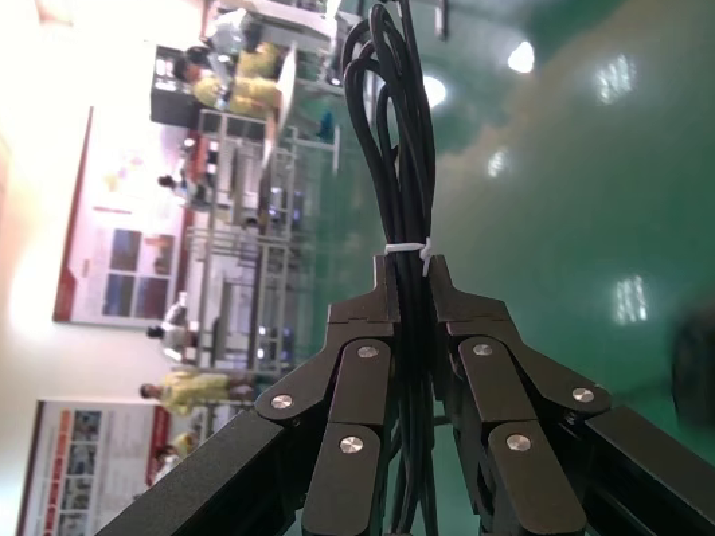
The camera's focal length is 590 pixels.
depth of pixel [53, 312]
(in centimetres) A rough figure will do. Roughly 669 centimetres.
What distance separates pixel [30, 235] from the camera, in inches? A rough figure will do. Roughly 267 inches.
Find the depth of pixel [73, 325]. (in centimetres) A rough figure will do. Roughly 670 centimetres.
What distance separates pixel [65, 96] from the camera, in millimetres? Roughly 7035 millimetres.
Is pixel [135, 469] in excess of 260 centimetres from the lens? Yep.
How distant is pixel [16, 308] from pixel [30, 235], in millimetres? Roughly 841 millimetres.
